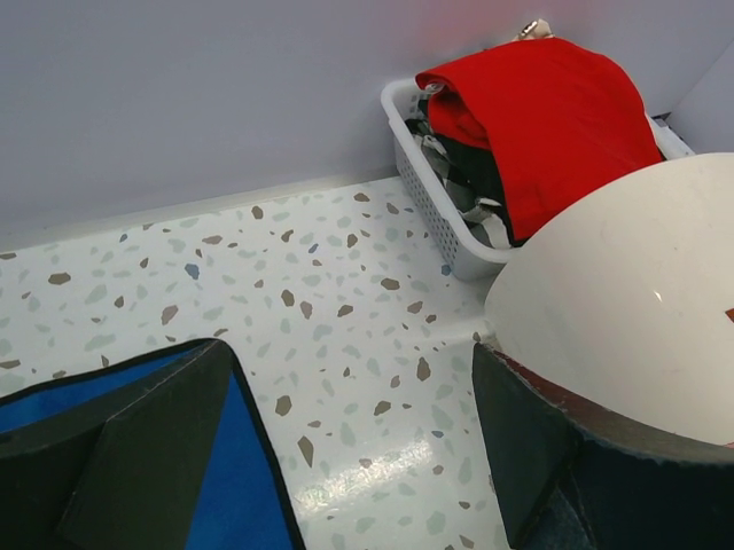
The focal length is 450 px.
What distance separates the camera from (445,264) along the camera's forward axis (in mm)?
523

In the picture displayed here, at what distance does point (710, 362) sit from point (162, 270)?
457 mm

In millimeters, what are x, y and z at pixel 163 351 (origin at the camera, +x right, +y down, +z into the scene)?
(-194, 67, 409)

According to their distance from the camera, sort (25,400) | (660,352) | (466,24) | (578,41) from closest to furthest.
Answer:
(660,352)
(25,400)
(466,24)
(578,41)

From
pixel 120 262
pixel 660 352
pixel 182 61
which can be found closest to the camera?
pixel 660 352

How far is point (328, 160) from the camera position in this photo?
565mm

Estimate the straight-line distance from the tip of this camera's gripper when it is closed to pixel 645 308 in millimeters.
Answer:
206

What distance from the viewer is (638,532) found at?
0.06 metres

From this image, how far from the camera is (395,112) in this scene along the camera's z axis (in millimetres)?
492

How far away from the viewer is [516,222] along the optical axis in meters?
0.41

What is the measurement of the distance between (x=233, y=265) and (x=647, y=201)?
1.238 ft

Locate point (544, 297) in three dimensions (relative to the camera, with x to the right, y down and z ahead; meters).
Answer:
(0.124, 0.014, 0.326)

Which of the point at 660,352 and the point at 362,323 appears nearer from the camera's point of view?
the point at 660,352

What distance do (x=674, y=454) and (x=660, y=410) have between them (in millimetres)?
229

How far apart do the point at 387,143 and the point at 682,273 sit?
398 mm

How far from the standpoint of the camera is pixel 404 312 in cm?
47.9

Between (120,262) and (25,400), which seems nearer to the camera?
(25,400)

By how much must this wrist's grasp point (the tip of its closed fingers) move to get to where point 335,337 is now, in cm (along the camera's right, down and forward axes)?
(-3.1, 3.5, 30.1)

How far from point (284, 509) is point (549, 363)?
9.37 inches

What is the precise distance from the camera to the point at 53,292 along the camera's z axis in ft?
1.39

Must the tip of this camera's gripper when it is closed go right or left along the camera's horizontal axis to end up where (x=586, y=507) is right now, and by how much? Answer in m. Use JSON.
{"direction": "right", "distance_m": 0.043}

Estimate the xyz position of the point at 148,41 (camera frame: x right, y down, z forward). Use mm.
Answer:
(-191, -201, 374)

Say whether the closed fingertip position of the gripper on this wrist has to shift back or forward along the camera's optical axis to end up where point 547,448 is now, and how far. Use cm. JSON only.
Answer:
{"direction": "back", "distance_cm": 6.2}

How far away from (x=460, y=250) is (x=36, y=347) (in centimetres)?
39.9

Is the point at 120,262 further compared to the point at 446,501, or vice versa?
the point at 120,262

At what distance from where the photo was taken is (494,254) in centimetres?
40.8

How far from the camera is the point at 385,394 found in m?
0.43
